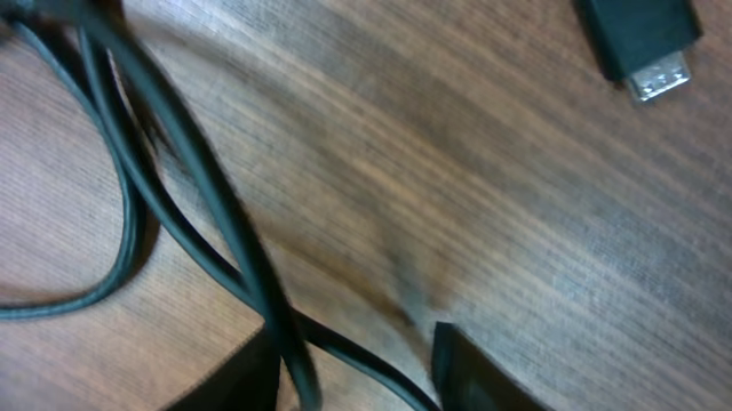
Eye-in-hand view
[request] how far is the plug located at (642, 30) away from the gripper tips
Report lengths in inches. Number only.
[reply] 3.6
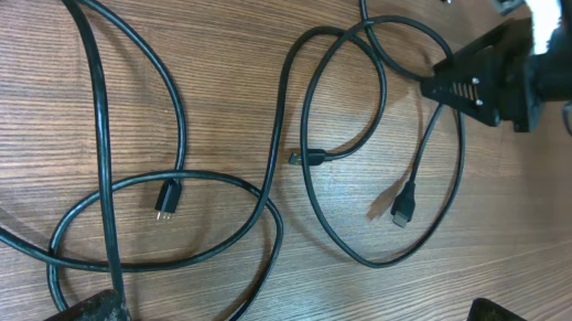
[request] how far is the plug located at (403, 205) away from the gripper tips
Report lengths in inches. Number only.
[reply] 11.5
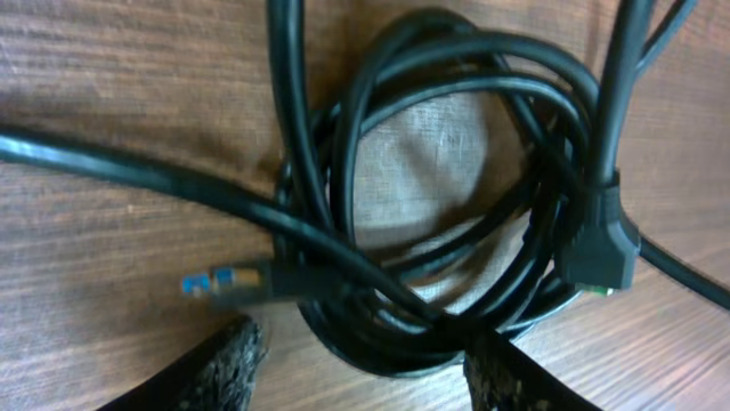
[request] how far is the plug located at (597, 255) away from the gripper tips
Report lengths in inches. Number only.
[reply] 2.6
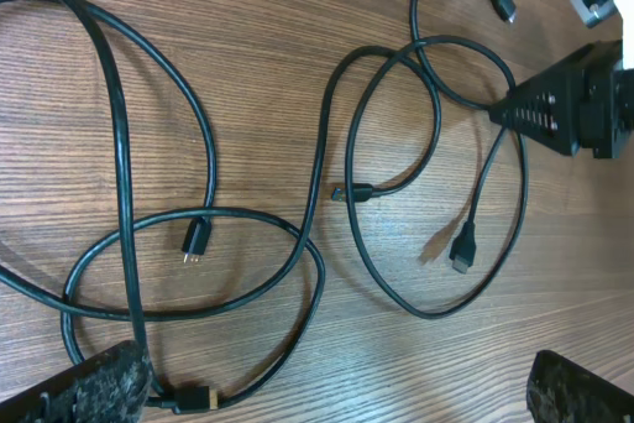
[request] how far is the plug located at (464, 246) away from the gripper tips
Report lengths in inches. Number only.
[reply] 11.7
